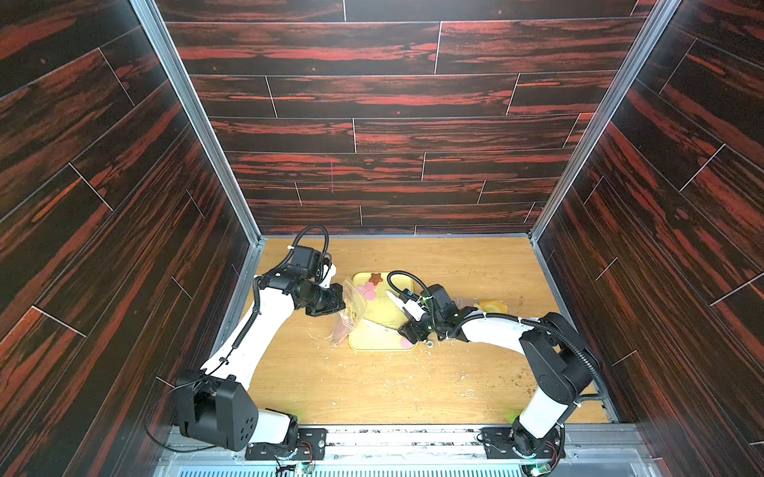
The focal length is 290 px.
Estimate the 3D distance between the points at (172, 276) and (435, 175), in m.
0.854
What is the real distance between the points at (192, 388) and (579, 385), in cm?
58.2
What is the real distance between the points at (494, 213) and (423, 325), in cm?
60.0
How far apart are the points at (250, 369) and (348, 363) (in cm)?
46.9
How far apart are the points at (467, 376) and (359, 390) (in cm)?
32.0
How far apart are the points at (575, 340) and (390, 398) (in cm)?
52.1
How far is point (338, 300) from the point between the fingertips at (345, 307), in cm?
11.0
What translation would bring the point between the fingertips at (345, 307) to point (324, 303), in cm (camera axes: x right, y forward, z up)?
-3.7, -10.8, 2.3
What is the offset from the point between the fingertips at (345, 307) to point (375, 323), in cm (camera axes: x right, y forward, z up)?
8.1, 12.5, -7.2
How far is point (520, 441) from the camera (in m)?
0.665
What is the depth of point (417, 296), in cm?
81.4
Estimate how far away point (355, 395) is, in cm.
83.5
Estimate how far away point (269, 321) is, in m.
0.501
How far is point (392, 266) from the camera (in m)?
1.134
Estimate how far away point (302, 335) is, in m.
0.942
